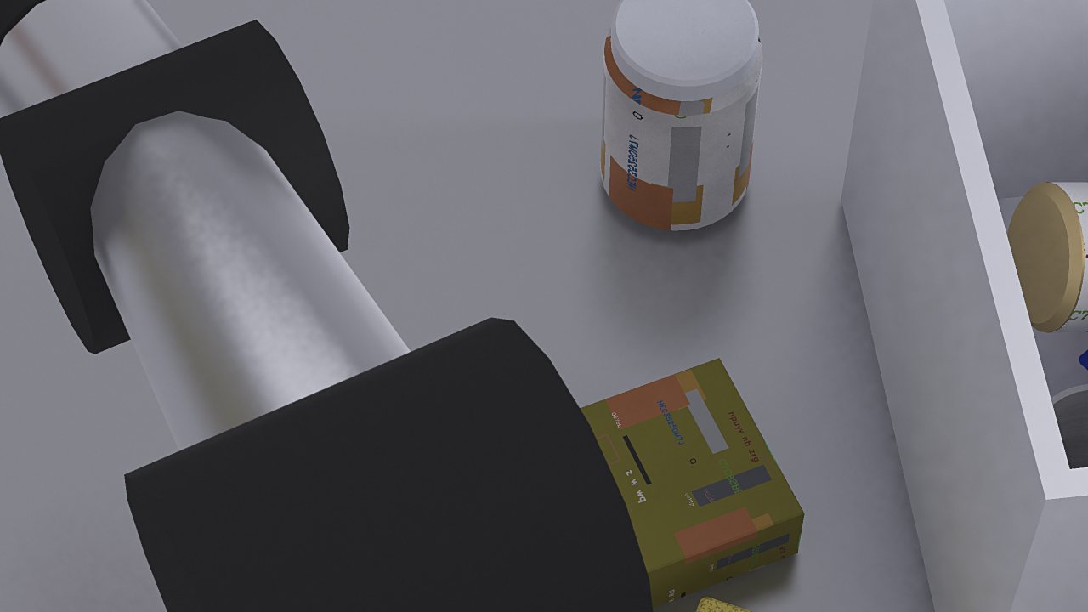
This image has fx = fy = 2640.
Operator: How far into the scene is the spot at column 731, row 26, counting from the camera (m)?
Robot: 1.23
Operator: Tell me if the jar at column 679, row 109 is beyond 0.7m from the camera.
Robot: yes
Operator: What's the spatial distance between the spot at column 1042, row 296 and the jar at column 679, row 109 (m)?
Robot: 0.19
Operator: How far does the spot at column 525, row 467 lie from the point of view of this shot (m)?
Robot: 0.56
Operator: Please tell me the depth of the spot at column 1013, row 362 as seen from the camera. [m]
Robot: 1.01
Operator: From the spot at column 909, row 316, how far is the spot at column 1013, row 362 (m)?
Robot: 0.18
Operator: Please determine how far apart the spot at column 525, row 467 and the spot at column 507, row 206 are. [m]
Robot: 0.76
